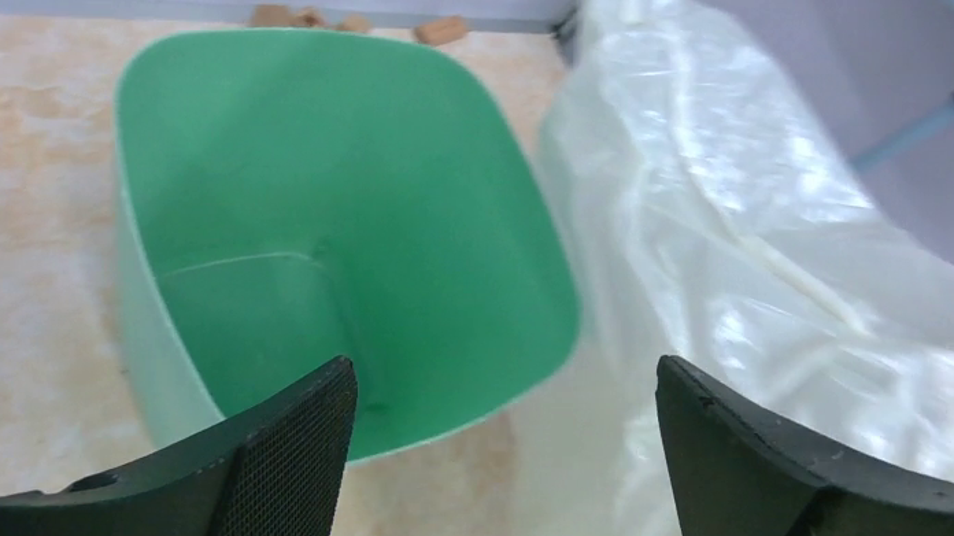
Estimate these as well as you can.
- fingertips to the mint-green trash bin at 336,225: 0.384m
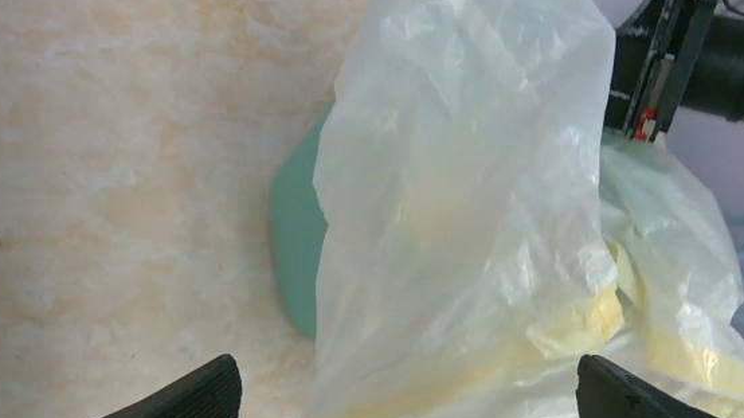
- fingertips to the trash bag at 480,282: 0.056m
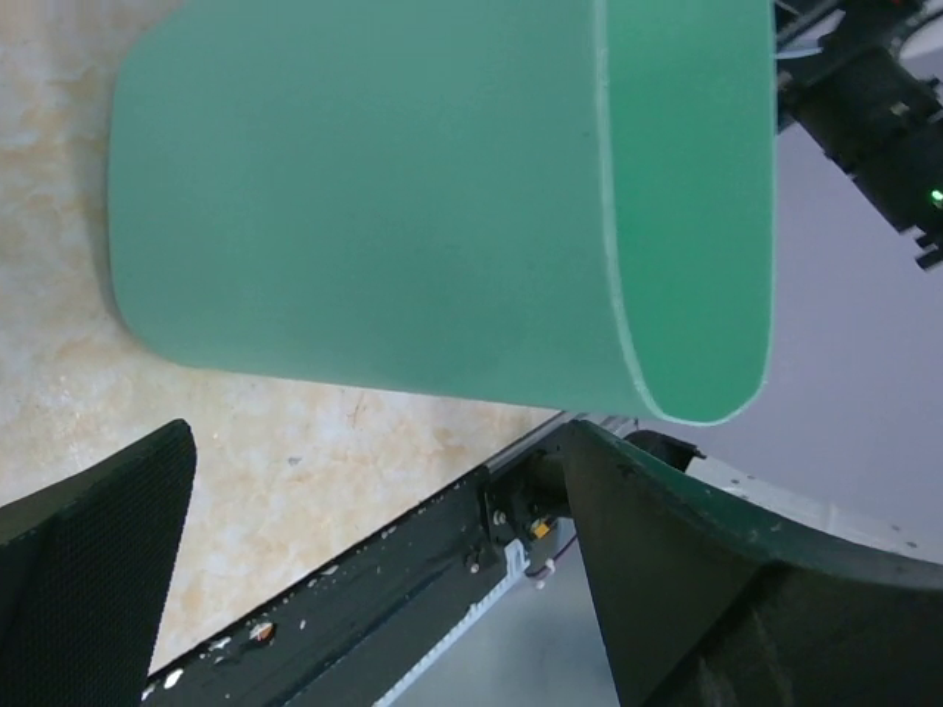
- fingertips to the mint-green trash bin at 439,187: 0.068m
